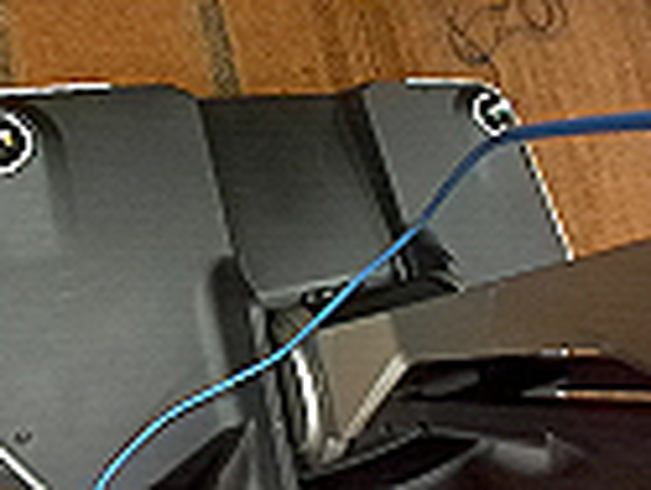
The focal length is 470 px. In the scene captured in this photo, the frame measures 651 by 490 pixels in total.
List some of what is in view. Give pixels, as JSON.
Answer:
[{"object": "thin blue cable", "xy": [398, 247]}]

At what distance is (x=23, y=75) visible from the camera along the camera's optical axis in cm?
66.3

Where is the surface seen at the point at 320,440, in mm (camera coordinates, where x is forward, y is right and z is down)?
(335, -4, 139)

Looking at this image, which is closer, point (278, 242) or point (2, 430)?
point (2, 430)

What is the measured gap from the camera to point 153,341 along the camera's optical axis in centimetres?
38.4

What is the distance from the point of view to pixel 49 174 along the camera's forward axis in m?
0.393

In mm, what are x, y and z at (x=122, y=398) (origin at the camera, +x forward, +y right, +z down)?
(367, -158, 120)

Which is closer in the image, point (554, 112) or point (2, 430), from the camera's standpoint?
point (2, 430)

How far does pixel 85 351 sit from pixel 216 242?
13.5cm

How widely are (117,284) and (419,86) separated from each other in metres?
0.413

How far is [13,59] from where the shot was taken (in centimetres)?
66.1

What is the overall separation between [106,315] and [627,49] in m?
1.389

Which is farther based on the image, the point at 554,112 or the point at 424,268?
the point at 554,112

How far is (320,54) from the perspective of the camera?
0.853 metres

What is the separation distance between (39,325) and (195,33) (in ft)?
1.903

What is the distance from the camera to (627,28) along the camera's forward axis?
122.6cm

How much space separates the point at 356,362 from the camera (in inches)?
11.64

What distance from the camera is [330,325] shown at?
0.343 metres
